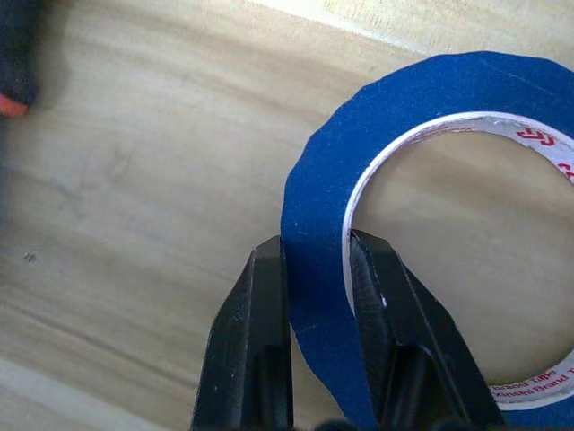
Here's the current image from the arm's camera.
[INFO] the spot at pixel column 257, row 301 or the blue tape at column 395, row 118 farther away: The blue tape at column 395, row 118
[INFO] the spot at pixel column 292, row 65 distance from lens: 11.2 cm
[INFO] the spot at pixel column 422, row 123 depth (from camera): 9.4 cm
